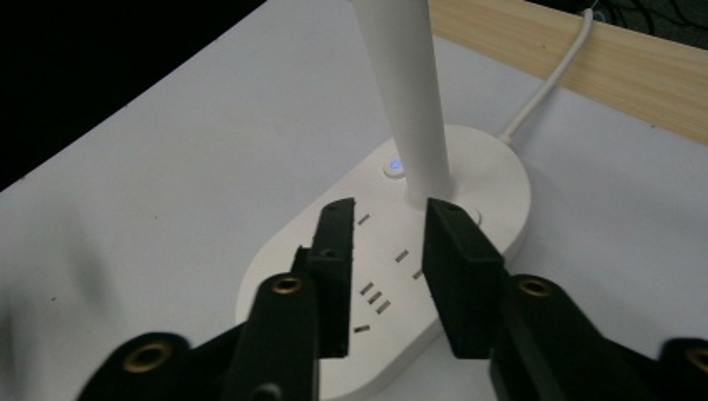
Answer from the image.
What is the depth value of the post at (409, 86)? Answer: Maybe 127 millimeters.
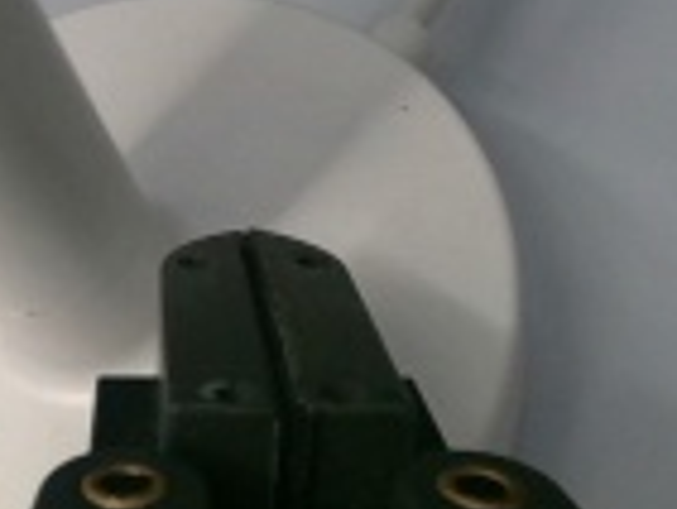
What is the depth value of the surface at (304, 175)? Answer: Maybe 133 millimeters.
